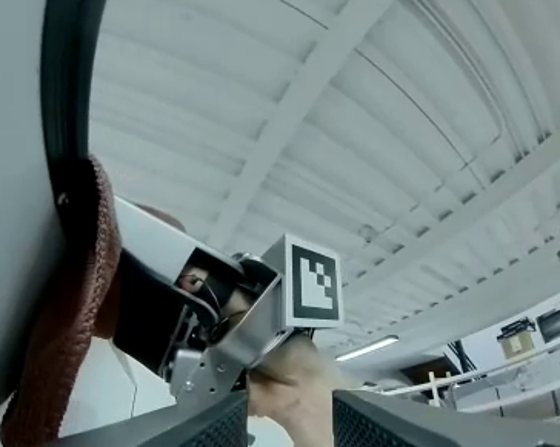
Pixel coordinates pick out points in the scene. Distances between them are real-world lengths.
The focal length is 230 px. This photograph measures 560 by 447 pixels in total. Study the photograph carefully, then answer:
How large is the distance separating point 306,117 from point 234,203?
68.1 centimetres

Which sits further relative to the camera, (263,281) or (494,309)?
(494,309)

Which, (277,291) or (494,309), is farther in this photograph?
(494,309)

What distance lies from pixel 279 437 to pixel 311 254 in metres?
3.674

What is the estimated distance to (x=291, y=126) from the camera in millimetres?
1107

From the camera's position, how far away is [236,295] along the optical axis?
0.150 metres

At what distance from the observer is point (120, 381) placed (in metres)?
2.122

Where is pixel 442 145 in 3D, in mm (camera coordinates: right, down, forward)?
(945, -503, 1212)

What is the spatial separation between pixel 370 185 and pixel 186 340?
1500 mm

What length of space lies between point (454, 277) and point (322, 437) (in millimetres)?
2898

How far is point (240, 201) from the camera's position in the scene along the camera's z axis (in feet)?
4.798

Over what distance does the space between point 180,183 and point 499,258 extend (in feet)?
10.244

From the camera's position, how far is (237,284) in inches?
6.03

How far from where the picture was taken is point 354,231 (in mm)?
1759

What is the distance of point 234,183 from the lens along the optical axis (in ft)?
4.803

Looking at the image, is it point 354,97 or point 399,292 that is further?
point 399,292

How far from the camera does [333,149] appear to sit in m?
1.302

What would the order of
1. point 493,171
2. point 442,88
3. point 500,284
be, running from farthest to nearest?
1. point 500,284
2. point 493,171
3. point 442,88

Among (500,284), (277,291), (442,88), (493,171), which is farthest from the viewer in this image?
(500,284)

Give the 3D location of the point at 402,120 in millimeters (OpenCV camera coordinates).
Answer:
(639, -574, 1144)

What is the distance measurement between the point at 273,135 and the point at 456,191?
1308 millimetres

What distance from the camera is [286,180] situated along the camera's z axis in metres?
1.457

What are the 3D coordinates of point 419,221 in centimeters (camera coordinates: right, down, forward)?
(108.1, -4.5, 165.9)
